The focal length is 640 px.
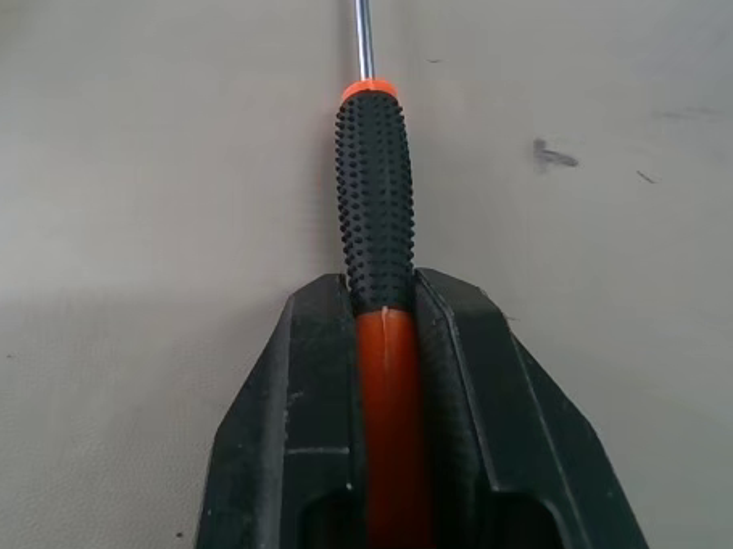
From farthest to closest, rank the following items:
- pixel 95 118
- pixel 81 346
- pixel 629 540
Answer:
pixel 95 118 > pixel 81 346 > pixel 629 540

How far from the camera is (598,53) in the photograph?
135 millimetres

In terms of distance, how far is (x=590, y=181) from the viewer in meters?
0.119

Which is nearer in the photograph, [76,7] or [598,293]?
[598,293]

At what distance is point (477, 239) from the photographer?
4.26 inches

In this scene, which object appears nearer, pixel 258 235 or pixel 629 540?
pixel 629 540

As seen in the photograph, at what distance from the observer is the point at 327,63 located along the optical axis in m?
0.127

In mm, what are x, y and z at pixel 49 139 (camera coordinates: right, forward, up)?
(-61, 117, 26)

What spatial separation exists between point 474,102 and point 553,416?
0.251 feet

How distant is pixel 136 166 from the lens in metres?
0.115

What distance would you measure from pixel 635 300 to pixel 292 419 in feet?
0.229

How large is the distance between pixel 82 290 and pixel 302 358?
0.052 m

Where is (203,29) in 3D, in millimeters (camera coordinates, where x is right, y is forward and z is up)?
(-35, 132, 52)

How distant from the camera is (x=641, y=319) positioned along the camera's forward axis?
0.349 feet

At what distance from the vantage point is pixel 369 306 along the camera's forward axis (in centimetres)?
9.2

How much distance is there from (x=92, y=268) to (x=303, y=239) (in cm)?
3.7

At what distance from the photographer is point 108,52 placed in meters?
0.128

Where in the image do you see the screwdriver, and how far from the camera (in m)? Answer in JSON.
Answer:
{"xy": [376, 221], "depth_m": 0.099}
